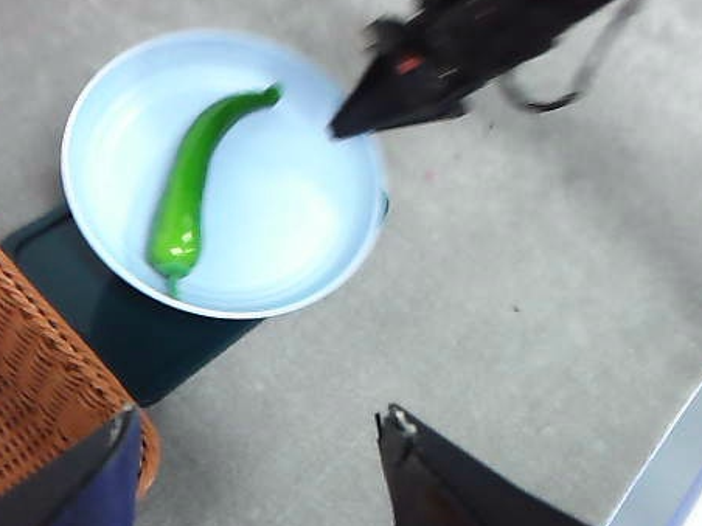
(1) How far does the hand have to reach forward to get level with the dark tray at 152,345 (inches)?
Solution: ~12.4 inches.
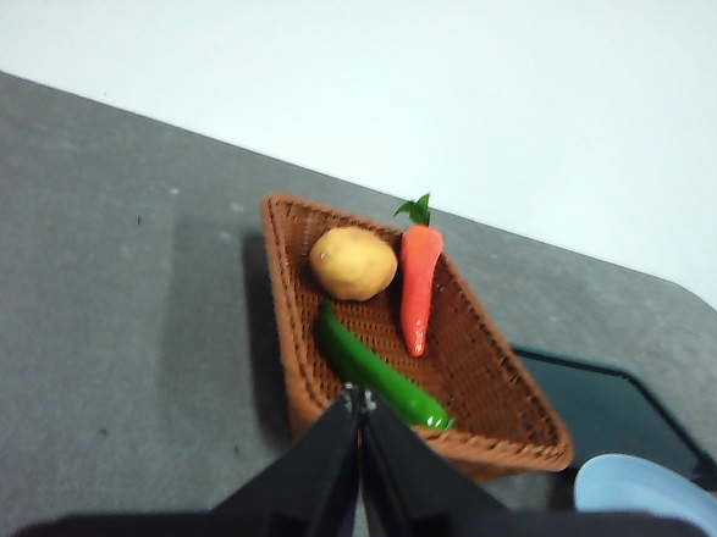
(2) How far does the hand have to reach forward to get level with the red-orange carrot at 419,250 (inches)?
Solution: ~15.0 inches.
